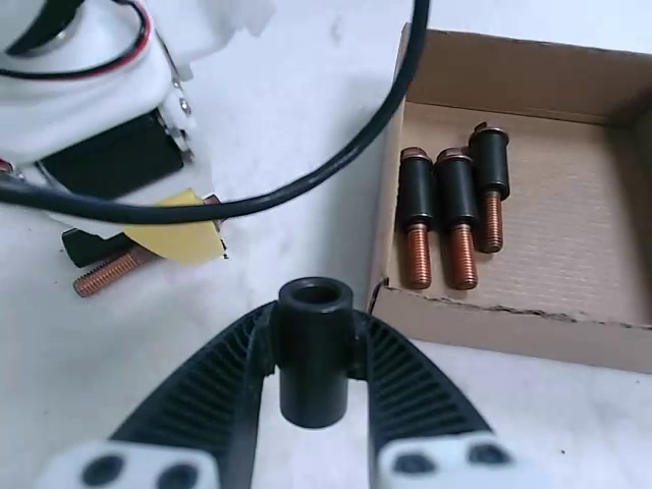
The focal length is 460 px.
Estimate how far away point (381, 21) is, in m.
0.32
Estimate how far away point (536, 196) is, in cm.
24.3
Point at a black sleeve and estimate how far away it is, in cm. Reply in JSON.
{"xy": [316, 356], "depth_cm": 11.9}
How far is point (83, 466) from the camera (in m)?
0.07
